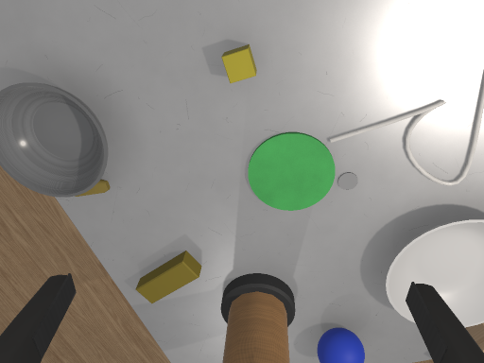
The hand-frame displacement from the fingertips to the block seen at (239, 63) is 0.5 cm left, 0.9 cm up and 23.7 cm forward.
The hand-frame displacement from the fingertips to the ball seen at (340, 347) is 11.3 cm right, 30.7 cm down and 20.1 cm forward.
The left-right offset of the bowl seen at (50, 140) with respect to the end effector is 19.6 cm left.
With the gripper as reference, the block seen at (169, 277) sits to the left.
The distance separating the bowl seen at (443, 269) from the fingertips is 39.0 cm.
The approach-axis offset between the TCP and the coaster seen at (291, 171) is 24.9 cm.
